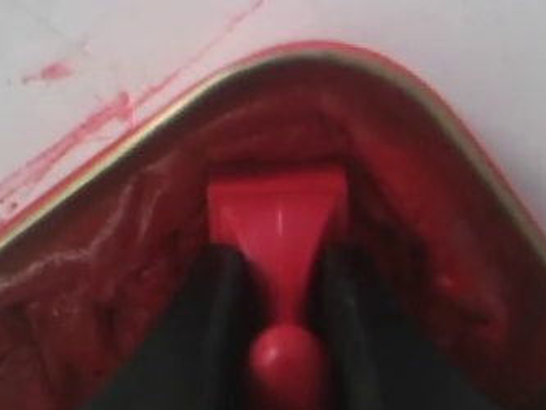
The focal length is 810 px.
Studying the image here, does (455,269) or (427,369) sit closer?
(427,369)

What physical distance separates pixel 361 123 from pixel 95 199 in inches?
1.86

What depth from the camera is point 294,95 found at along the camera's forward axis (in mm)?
132

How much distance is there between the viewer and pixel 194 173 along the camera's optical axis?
0.136 meters

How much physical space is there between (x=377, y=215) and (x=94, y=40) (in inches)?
2.26

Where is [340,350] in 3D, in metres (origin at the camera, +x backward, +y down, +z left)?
(-0.096, 0.017, -0.008)

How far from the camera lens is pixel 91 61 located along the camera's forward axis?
0.457 ft

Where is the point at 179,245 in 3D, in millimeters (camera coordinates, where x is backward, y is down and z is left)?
(-142, 7, 16)

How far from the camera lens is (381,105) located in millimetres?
132

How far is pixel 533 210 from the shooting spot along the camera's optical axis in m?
0.147

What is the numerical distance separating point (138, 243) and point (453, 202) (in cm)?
5.4

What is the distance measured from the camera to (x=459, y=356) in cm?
14.5

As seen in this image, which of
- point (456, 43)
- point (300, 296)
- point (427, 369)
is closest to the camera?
point (427, 369)

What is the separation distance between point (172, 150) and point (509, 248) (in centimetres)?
5.8

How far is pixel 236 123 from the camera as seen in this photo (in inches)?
5.26

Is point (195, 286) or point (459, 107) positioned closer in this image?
point (195, 286)

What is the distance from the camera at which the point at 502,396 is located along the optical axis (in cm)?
14.5

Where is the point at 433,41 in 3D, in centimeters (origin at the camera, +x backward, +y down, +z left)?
(-13.7, -2.8, -2.8)

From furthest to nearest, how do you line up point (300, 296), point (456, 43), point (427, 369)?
point (456, 43)
point (300, 296)
point (427, 369)

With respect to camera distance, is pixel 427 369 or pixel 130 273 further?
pixel 130 273

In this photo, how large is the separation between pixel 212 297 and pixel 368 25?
0.059 metres

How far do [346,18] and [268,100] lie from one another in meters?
0.020

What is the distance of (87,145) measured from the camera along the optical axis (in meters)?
0.144
